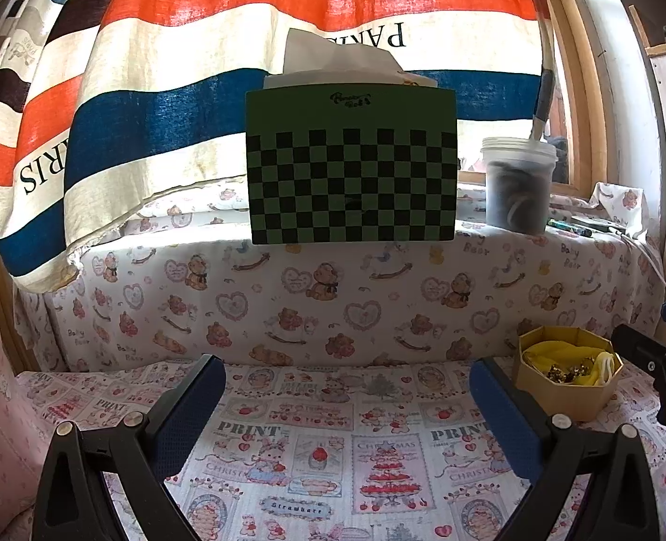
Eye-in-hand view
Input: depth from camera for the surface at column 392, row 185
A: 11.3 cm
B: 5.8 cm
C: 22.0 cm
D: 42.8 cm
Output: C: 22.0 cm
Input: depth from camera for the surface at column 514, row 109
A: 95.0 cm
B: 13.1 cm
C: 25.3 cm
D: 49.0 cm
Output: C: 25.3 cm
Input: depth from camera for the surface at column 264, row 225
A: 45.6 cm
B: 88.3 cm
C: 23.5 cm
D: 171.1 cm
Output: C: 23.5 cm
